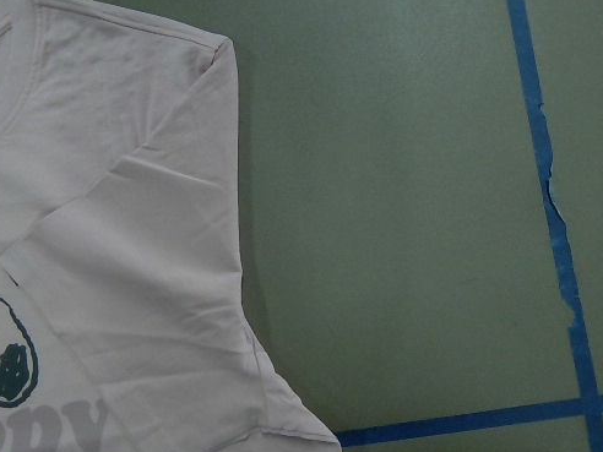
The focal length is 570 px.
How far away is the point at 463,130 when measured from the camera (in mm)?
339

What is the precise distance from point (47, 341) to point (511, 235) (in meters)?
0.295

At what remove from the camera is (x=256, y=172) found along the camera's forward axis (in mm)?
352

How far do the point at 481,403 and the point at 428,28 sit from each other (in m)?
0.225

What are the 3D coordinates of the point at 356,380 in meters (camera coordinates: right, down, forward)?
(0.033, 0.092, 0.338)

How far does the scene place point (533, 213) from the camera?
13.04 inches

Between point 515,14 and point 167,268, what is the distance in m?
0.261

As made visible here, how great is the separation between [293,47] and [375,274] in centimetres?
15.0

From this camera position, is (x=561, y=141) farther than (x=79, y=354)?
No

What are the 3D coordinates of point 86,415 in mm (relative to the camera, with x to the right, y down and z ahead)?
(-135, 119, 354)

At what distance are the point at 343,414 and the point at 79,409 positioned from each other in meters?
0.166

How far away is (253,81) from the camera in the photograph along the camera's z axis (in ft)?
1.164

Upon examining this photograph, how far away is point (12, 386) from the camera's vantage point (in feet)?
1.186

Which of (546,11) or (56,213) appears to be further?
(56,213)

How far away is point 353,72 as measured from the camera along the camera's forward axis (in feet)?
1.142

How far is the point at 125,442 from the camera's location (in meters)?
0.349

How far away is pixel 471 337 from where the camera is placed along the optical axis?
0.332m

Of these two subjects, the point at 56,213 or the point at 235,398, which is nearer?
the point at 235,398

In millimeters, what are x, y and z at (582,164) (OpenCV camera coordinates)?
(163, -36, 329)

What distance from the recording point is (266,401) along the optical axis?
336mm

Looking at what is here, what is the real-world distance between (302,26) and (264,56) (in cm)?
3.0
